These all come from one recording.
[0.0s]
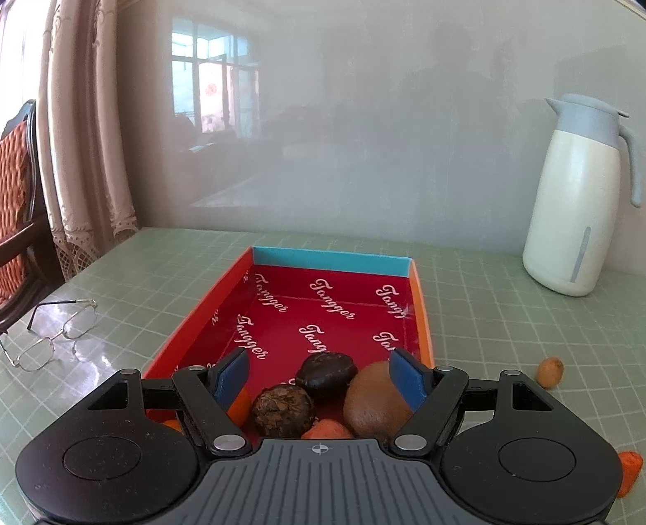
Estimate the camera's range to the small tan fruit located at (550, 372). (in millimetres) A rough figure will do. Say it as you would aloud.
One hundred ninety-five millimetres
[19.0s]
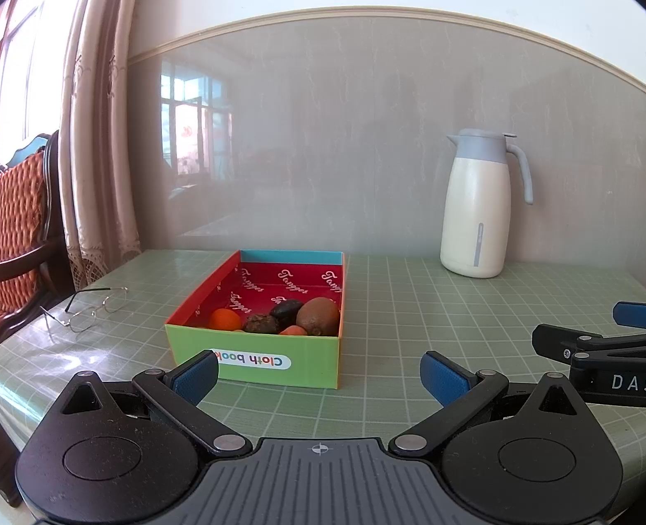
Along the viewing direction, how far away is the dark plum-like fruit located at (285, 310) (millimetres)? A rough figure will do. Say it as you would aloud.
Three hundred fifty-two millimetres
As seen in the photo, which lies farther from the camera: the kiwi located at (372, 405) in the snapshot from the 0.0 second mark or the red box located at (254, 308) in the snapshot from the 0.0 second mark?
The red box
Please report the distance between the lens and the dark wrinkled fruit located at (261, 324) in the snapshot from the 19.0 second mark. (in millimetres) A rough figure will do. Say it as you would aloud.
Three hundred twenty-five millimetres
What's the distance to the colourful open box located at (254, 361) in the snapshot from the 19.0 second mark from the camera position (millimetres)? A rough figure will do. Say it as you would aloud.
Two hundred sixty-one millimetres
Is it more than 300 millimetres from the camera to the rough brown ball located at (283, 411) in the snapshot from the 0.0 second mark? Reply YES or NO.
NO
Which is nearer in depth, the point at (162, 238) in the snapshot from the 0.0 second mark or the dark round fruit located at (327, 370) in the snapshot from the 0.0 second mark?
The dark round fruit located at (327, 370) in the snapshot from the 0.0 second mark
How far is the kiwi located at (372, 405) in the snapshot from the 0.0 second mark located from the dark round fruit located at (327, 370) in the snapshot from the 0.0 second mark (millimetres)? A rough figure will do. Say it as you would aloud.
Forty-six millimetres
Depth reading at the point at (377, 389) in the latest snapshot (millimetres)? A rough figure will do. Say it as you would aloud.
Two hundred sixty-eight millimetres
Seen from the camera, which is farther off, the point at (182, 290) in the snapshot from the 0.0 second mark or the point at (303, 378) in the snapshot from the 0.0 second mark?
The point at (182, 290) in the snapshot from the 0.0 second mark
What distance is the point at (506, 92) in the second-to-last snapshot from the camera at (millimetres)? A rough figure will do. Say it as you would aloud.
Three hundred fifty millimetres
